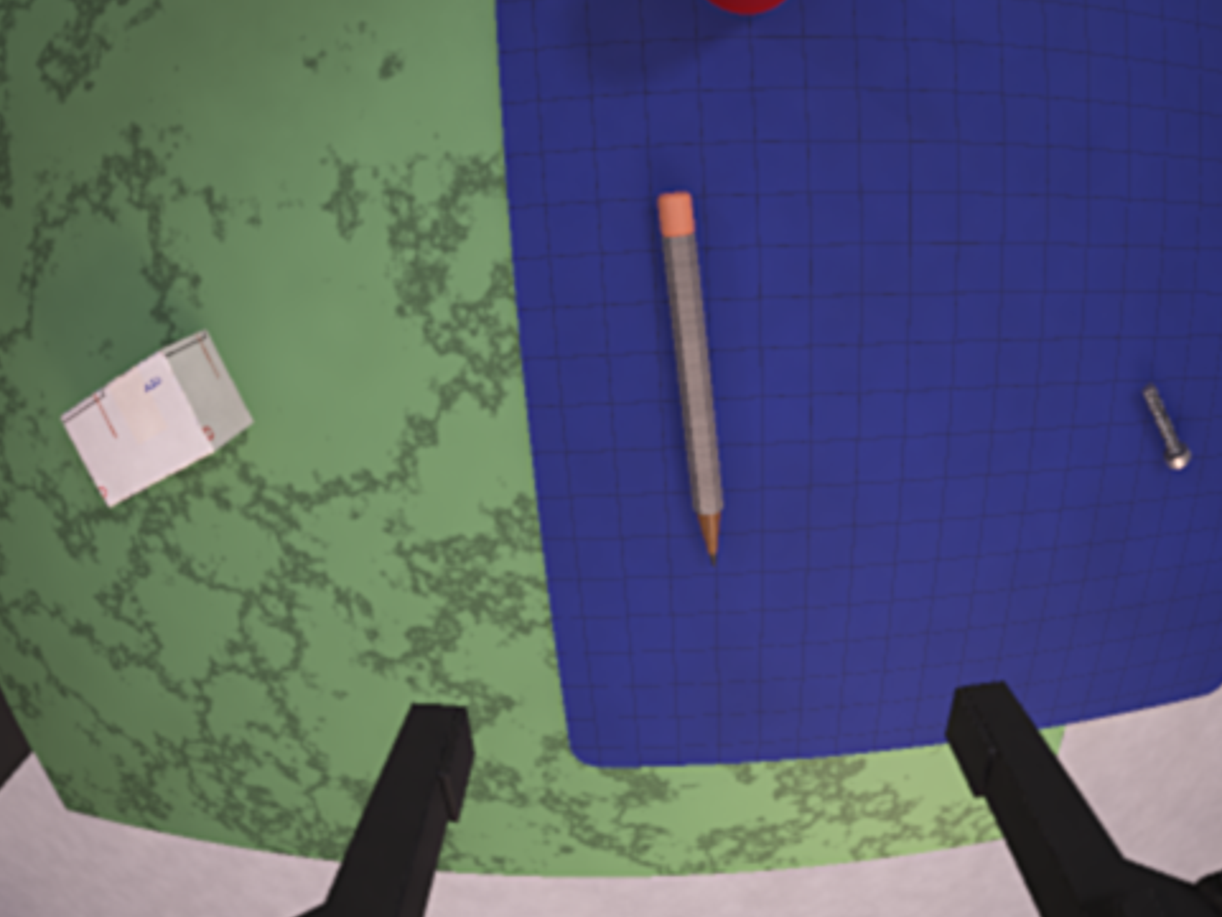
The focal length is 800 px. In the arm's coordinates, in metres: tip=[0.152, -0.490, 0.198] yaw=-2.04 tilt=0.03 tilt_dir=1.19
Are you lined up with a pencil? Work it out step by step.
Pencil: at (691, 362)
Where the gripper would land: (689, 404)
Error right in the picture ≈ 0.001 m
Error up in the picture ≈ 0.015 m
Picture right, in the arm's axes = (cos(yaw), sin(yaw)) = (cos(-2.04), sin(-2.04)) = (-0.452, -0.892)
Picture up, in the arm's axes = (-sin(yaw), cos(yaw)) = (0.892, -0.452)
Move = error right × picture right + error up × picture up = 0.001 × (-0.452, -0.892) + 0.015 × (0.892, -0.452) = (0.013, -0.008) m
New position = tip + move = (0.152, -0.490) + (0.013, -0.008) = (0.165, -0.498) m
Length of the move = √(0.013² + (-0.008)²) = 0.015 m
Lined up (within 0.02 m)? 0.015 < 0.02, so yes
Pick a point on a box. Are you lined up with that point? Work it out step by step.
Box: at (156, 419)
Where the gripper would land: (689, 404)
Error right in the picture ≈ -0.196 m
Error up in the picture ≈ 0.004 m
Picture right, in the arm's axes = (cos(yaw), sin(yaw)) = (cos(-2.04), sin(-2.04)) = (-0.452, -0.892)
Picture up, in the arm's axes = (-sin(yaw), cos(yaw)) = (0.892, -0.452)
Move = error right × picture right + error up × picture up = -0.196 × (-0.452, -0.892) + 0.004 × (0.892, -0.452) = (0.092, 0.173) m
New position = tip + move = (0.152, -0.490) + (0.092, 0.173) = (0.244, -0.317) m
Length of the move = √(0.092² + 0.173²) = 0.196 m
Lined up (within 0.02 m)? 0.196 ≥ 0.02, so no
